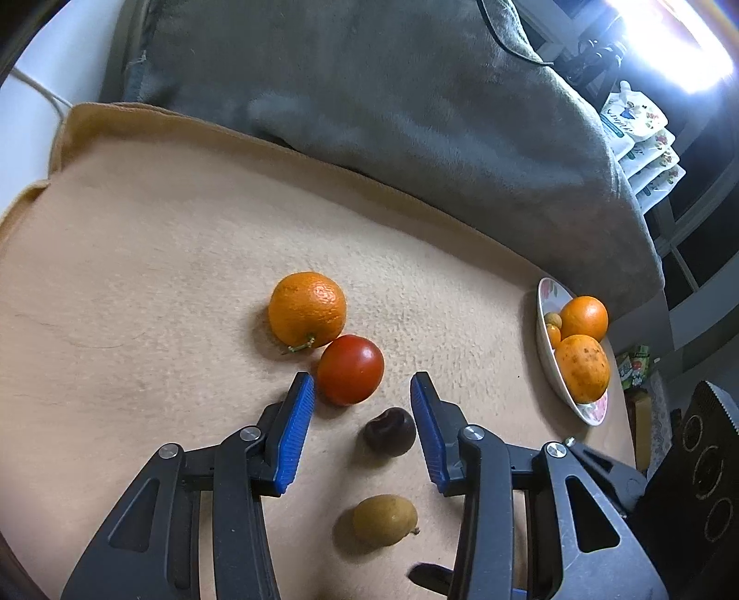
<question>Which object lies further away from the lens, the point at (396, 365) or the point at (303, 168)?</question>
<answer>I think the point at (303, 168).</answer>
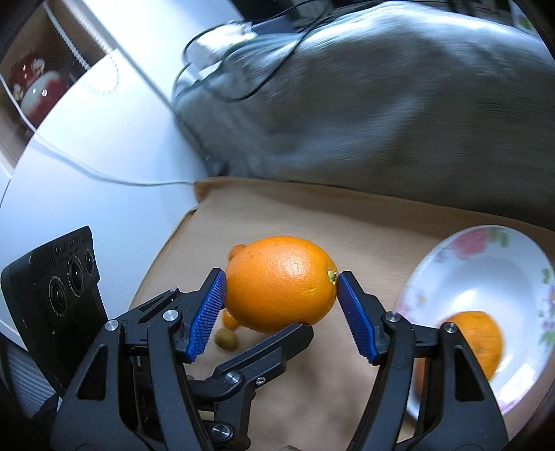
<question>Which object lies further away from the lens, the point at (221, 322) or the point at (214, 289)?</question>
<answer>I think the point at (221, 322).</answer>
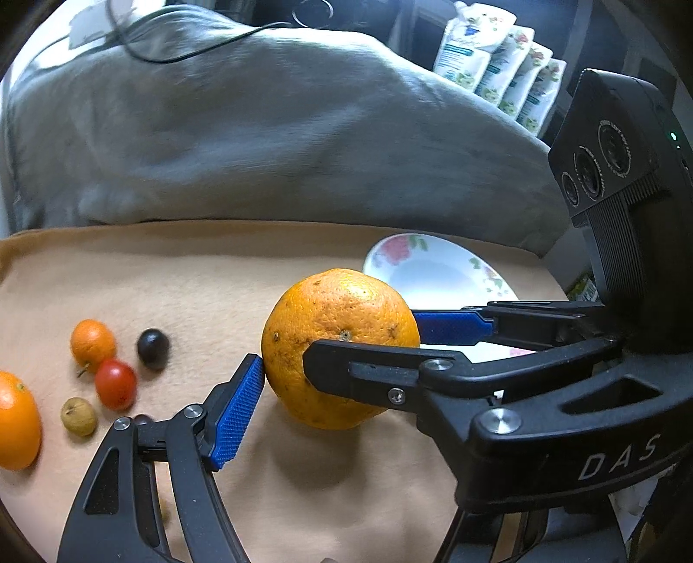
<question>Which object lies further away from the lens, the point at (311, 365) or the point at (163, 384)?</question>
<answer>I think the point at (163, 384).</answer>
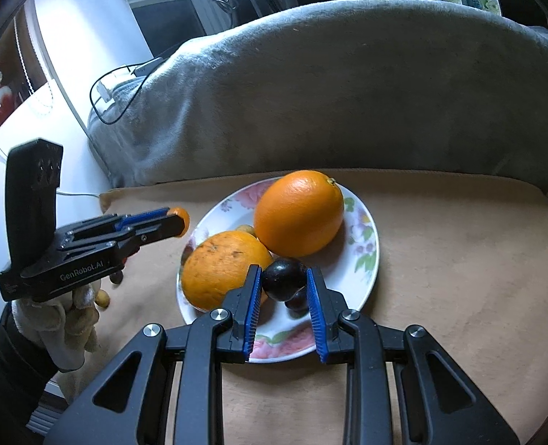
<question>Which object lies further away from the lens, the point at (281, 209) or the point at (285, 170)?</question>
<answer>I think the point at (285, 170).</answer>
